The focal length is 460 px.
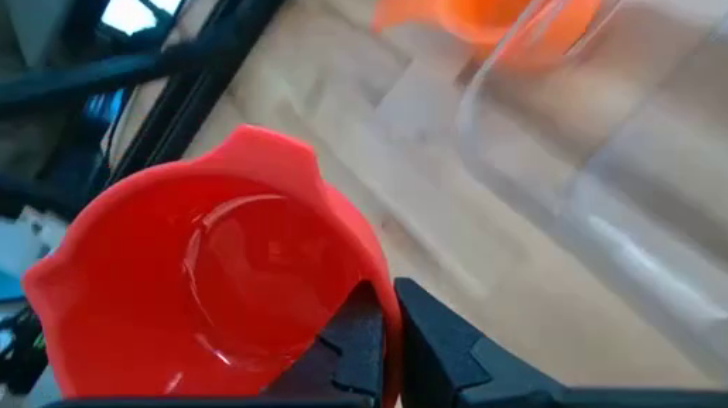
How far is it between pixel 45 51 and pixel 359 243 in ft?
2.572

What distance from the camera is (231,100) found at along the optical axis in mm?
452

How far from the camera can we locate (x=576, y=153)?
24.8 cm

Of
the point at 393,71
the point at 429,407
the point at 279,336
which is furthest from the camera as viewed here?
the point at 393,71

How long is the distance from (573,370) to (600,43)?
174 millimetres

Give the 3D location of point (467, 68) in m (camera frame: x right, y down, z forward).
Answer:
(0.066, -0.087, 0.302)

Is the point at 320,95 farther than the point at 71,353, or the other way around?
the point at 320,95

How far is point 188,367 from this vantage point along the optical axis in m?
0.125

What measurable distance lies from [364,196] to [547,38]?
14.8 centimetres

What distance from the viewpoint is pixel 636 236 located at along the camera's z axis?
222mm

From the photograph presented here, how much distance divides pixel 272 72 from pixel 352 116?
120 millimetres

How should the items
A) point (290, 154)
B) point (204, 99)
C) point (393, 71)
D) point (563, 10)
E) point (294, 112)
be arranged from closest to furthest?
point (290, 154) < point (563, 10) < point (393, 71) < point (294, 112) < point (204, 99)

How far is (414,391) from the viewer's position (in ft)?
0.264

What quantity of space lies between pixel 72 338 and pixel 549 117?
0.247 meters

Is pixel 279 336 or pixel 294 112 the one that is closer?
pixel 279 336

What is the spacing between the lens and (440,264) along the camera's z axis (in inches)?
10.87

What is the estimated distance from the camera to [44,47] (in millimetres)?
666

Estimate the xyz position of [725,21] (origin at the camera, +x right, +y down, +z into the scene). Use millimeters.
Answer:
(171, -86, 225)

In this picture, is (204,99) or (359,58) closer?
(359,58)

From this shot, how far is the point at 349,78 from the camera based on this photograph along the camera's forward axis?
362mm

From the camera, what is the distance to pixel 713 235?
8.10 inches

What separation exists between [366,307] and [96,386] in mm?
74

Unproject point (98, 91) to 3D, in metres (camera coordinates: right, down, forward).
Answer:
(-0.234, -0.099, 0.393)
